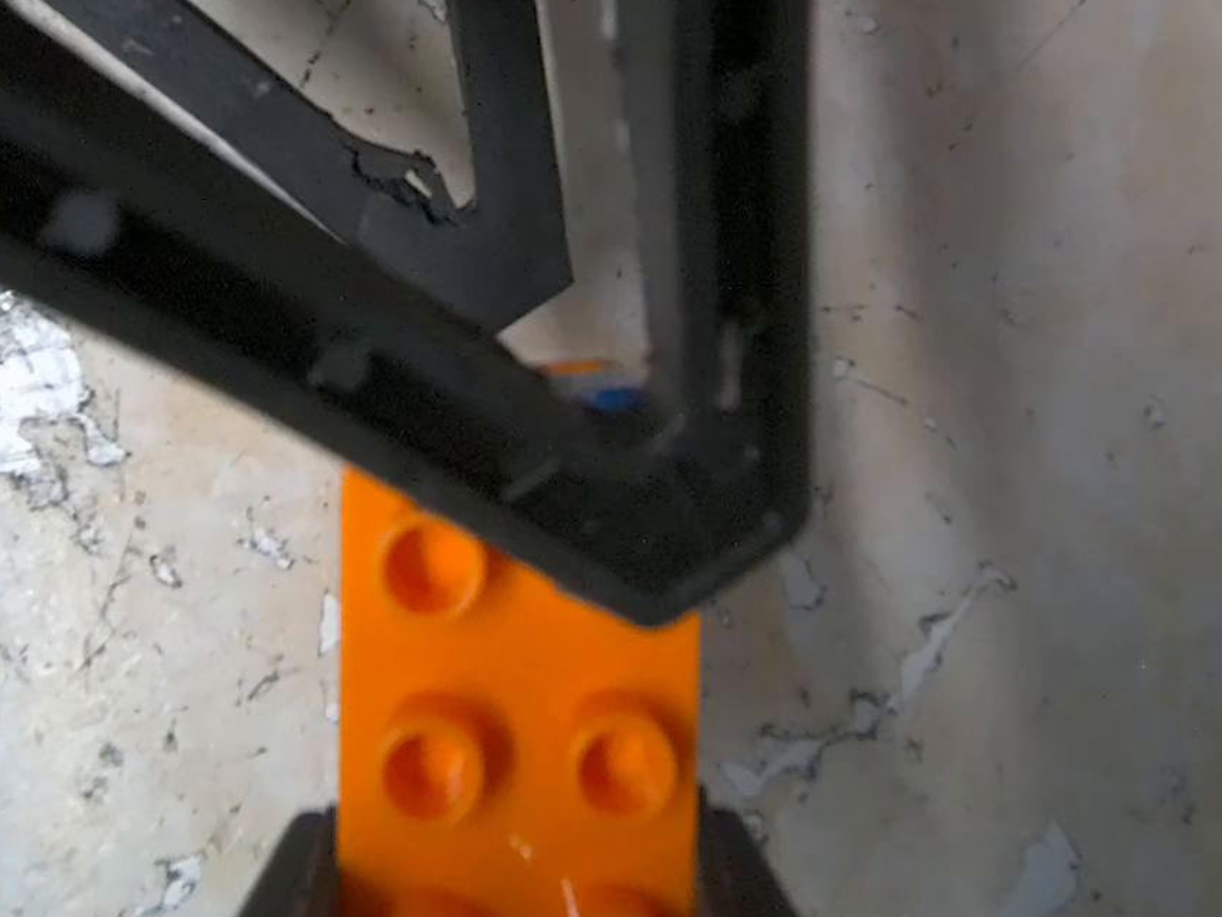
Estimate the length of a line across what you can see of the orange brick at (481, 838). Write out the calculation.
True span ≈ 2.9 cm
Edge pixels: (337, 836), (694, 842)
Apparent span = √((694 - 337)² + (842 - 836)²) = 357 px
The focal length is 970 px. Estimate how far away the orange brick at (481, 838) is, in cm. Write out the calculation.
Distance from the camera = focal length · true span / apparent span = 970 · 2.9 / 357 = 7.9 cm
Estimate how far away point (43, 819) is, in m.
0.155
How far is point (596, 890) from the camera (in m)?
0.079
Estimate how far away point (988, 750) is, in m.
0.163
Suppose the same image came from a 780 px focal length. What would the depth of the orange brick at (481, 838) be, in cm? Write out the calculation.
Distance from the camera = focal length · true span / apparent span = 780 · 2.9 / 357 = 6.3 cm
